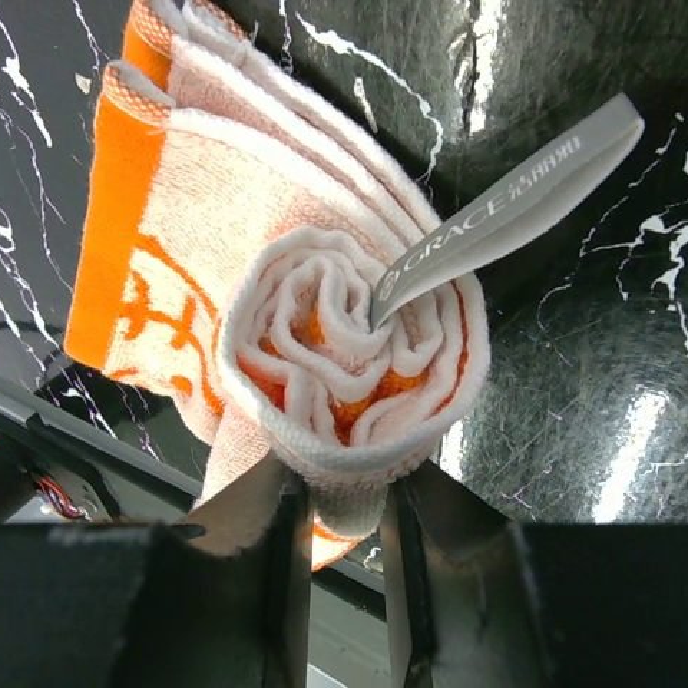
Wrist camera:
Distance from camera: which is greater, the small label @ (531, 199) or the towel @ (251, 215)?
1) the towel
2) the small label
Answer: 1) the towel
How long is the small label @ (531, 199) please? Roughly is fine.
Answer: 0.06 m
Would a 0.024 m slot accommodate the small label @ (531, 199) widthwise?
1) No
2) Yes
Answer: 2) Yes
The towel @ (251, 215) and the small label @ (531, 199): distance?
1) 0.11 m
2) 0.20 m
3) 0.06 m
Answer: 3) 0.06 m
